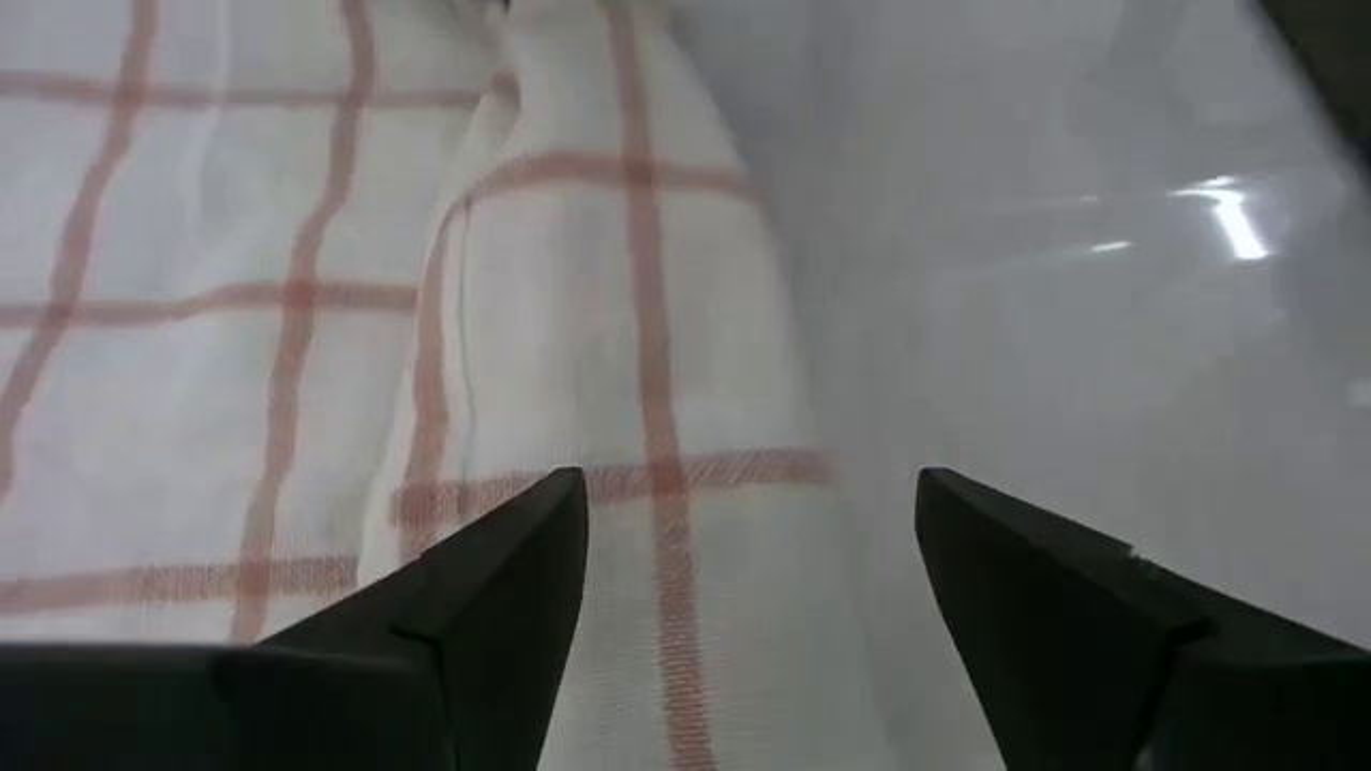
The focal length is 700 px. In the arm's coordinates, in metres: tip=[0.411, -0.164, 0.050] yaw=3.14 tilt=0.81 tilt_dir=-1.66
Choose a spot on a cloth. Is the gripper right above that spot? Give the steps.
Cloth: pixel (393, 285)
Where the gripper would land: (718, 575)
Gap right in the image ~ -0.082 m
Gap up in the image ~ 0.071 m
Image right, in the arm's axes = (cos(yaw), sin(yaw)) = (cos(3.14), sin(3.14)) = (-1.000, 0.002)
Image up, in the arm's axes = (-sin(yaw), cos(yaw)) = (-0.002, -1.000)
Move = gap right * image right + gap up * image up = -0.082 * (-1.000, 0.002) + 0.071 * (-0.002, -1.000) = (0.082, -0.071) m
Goal = tip + move = (0.411, -0.164) + (0.082, -0.071) = (0.493, -0.235) m
Length of the move = sqrt(0.082**2 + (-0.071)**2) = 0.108 m
Lined up (within 0.02 m)? 0.108 >= 0.02, so no
